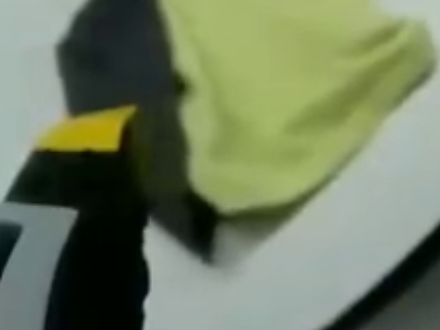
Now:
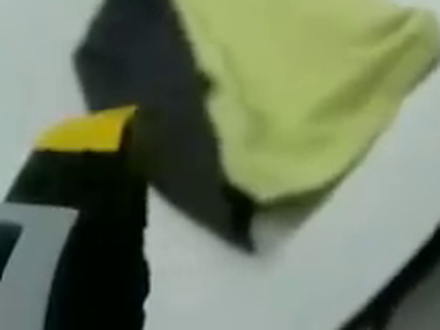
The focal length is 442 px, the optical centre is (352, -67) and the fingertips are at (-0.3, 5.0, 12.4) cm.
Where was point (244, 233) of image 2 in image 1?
[206, 244]
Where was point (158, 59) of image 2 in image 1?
[139, 58]
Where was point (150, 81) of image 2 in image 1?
[130, 81]
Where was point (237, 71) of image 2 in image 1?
[215, 76]
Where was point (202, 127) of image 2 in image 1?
[173, 132]
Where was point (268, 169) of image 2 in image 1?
[237, 179]
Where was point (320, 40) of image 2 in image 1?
[305, 47]
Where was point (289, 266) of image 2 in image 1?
[252, 279]
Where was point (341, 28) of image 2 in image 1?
[329, 35]
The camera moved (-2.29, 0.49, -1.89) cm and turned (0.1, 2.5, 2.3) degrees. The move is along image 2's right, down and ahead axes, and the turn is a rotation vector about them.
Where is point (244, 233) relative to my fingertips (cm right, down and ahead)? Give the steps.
Same point in image 1: (206, 244)
Lens distortion: too large to triangulate
Depth ≈ 23.3 cm
Right of the camera ≈ -7.0 cm
Down from the camera ≈ 19.6 cm
Offset = (right, down, depth) − fingertips = (-7.0, 19.6, 23.3) − (-0.3, 5.0, 12.4) = (-6.7, 14.6, 10.9) cm
Would the fingertips close on that exact spot? no
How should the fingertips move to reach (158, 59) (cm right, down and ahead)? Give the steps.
Same point in image 1: (139, 58)
Lens distortion: too large to triangulate
Depth ≈ 33.2 cm
Right of the camera ≈ -16.1 cm
Down from the camera ≈ 10.4 cm
Offset = (right, down, depth) − fingertips = (-16.1, 10.4, 33.2) − (-0.3, 5.0, 12.4) = (-15.8, 5.4, 20.8) cm
Would the fingertips close on that exact spot? no
